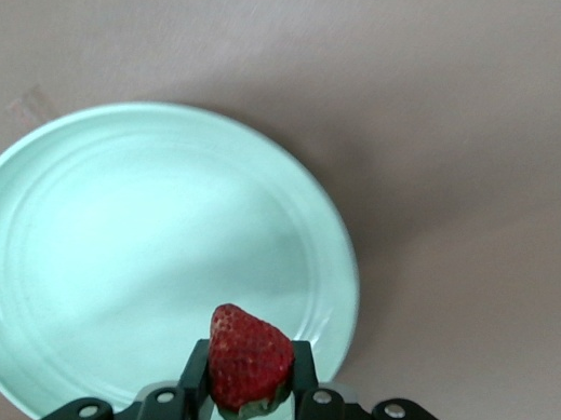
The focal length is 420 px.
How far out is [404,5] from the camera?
194mm

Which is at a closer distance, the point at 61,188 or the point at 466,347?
the point at 61,188

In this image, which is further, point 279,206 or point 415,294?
point 415,294

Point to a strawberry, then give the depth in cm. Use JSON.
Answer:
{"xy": [249, 358], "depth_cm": 13.3}

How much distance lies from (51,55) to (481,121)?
0.697ft

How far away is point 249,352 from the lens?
13.4 cm

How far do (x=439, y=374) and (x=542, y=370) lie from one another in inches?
2.53

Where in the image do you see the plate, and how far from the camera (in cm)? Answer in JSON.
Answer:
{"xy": [92, 257], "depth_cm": 22.1}

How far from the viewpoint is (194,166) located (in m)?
0.21

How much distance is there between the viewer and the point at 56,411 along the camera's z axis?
0.11 m

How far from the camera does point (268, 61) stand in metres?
0.20

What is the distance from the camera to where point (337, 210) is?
0.22m

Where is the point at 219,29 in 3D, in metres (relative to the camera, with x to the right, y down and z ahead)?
(-0.028, -0.084, 0.194)

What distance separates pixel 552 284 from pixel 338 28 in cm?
18.7

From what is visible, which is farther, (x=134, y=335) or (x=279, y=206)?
(x=134, y=335)

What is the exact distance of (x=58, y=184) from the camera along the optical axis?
204 millimetres

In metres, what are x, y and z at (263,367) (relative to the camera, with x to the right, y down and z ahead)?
(-0.006, 0.050, 0.132)

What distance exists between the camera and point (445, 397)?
0.26m

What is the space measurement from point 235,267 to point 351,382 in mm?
105
